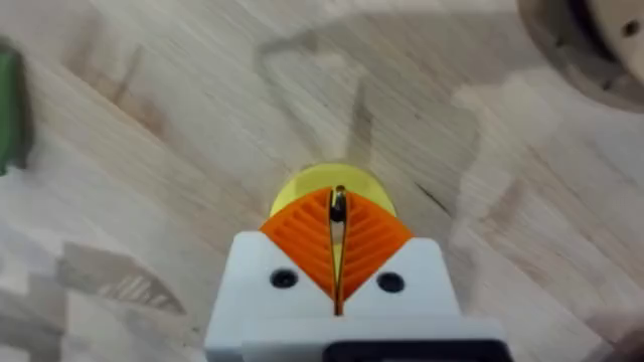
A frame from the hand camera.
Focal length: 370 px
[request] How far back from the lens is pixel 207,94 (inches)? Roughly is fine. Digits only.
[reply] 10
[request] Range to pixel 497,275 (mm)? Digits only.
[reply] 274
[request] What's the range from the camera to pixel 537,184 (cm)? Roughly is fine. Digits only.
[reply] 25
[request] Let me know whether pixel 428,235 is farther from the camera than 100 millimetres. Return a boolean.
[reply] True
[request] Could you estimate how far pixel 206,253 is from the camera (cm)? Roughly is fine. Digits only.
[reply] 28
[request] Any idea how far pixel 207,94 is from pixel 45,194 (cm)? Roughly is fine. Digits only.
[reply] 15
